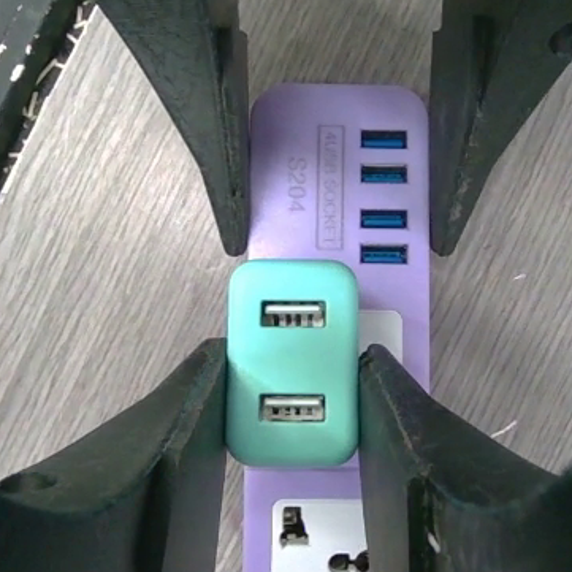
Q1. Find the true width of the teal boxy USB plug. (in millimetres)
A1. 24

Q2. Compare the depth of the teal boxy USB plug and the purple power strip. Which is farther?
A2. purple power strip

Q3. How long is the teal boxy USB plug from one end to the other? (in millimetres)
A3. 39

